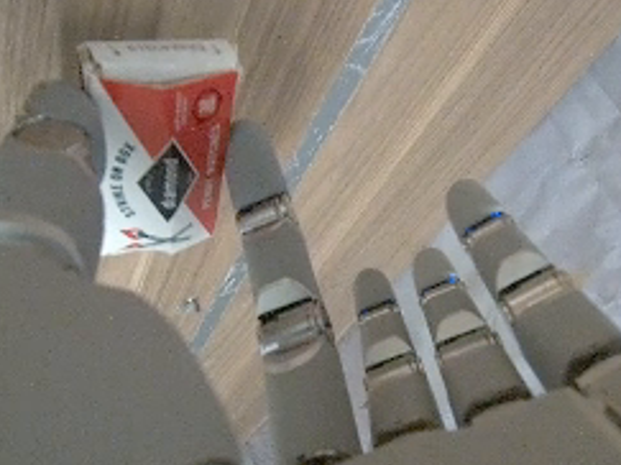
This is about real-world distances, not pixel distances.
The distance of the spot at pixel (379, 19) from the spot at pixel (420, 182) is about 0.19m.
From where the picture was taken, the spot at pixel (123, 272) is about 0.30m away.
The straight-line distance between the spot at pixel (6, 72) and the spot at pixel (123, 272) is 0.13m.
